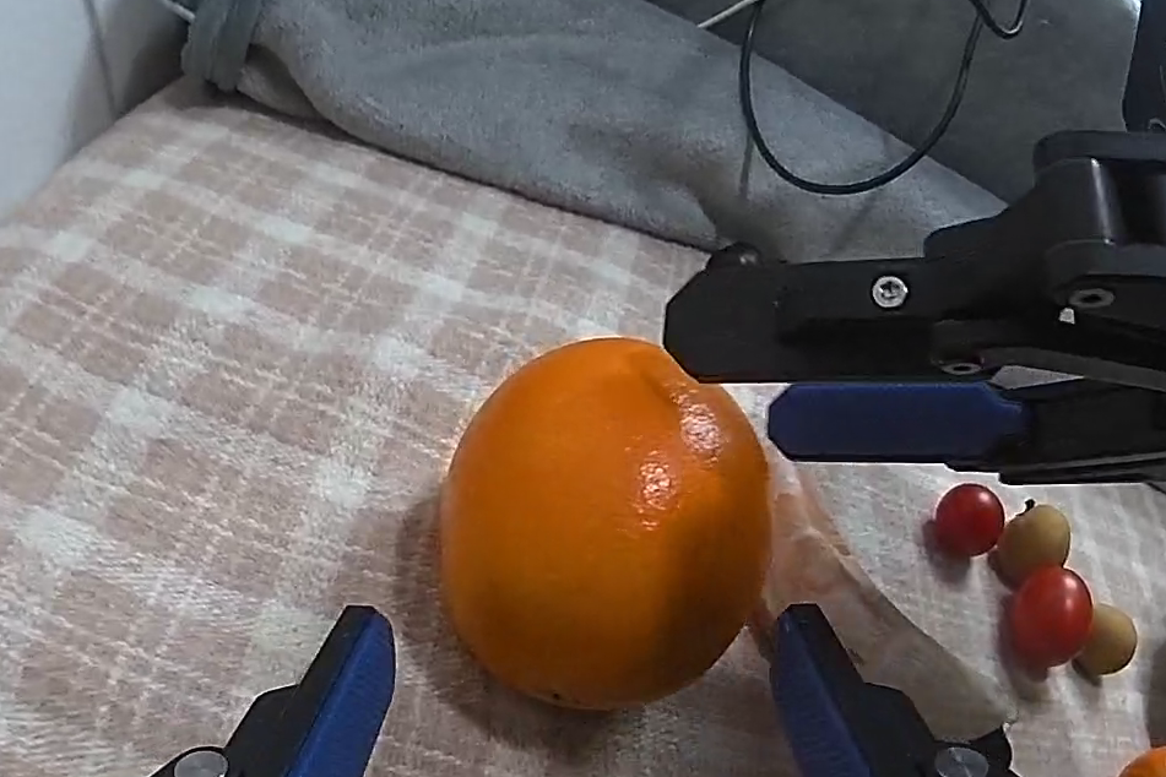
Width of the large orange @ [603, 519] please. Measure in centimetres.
approximately 6 cm
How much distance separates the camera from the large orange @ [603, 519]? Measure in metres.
approximately 0.12 m
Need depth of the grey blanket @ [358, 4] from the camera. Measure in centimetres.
approximately 23 cm
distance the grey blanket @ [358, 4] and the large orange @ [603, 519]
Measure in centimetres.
approximately 21 cm
